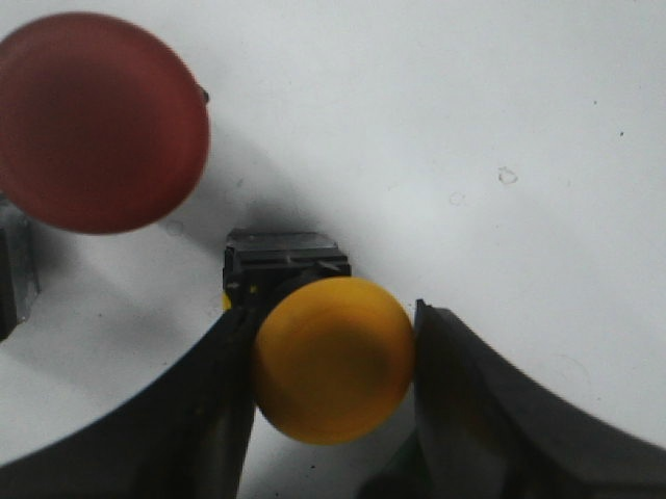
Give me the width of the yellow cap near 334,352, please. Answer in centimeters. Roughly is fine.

4 centimeters

